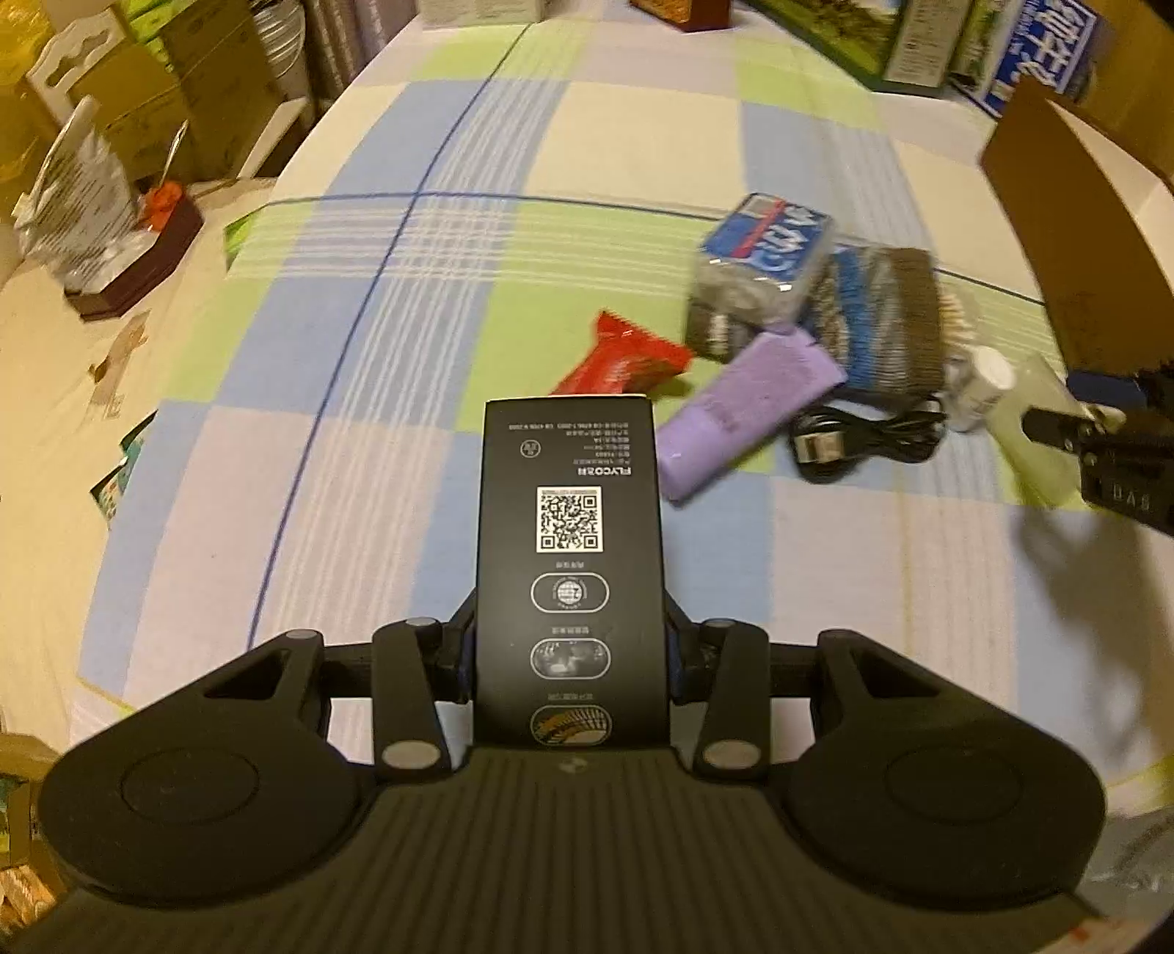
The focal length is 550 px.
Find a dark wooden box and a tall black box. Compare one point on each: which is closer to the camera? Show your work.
Dark wooden box: pixel (139, 249), depth ≈ 62.6 cm
Tall black box: pixel (573, 543), depth ≈ 12.5 cm
Depths: 12.5 < 62.6
Answer: tall black box
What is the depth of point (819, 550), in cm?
22.5
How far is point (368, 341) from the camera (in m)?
0.28
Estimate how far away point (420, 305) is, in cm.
28.3
